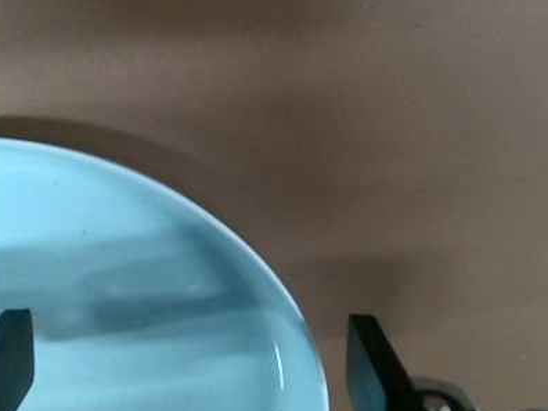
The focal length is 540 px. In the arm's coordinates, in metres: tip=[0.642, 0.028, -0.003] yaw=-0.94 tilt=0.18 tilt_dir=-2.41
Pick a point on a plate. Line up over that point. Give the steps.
Plate: pixel (176, 352)
Going straight down, the gripper lands at: (195, 327)
Offset right in the image ≈ -0.005 m
Offset up in the image ≈ -0.009 m
Image right, in the arm's axes = (cos(yaw), sin(yaw)) = (cos(-0.94), sin(-0.94)) = (0.590, -0.808)
Image up, in the arm's axes = (-sin(yaw), cos(yaw)) = (0.808, 0.590)
Move = offset right × image right + offset up × image up = -0.005 × (0.590, -0.808) + (-0.009) × (0.808, 0.590) = (-0.010, -0.001) m
Goal = tip + move = (0.642, 0.028) + (-0.010, -0.001) = (0.632, 0.027) m
Length of the move = √((-0.010)² + (-0.001)²) = 0.010 m
Already lined up (within 0.02 m)? 0.010 < 0.02, so yes
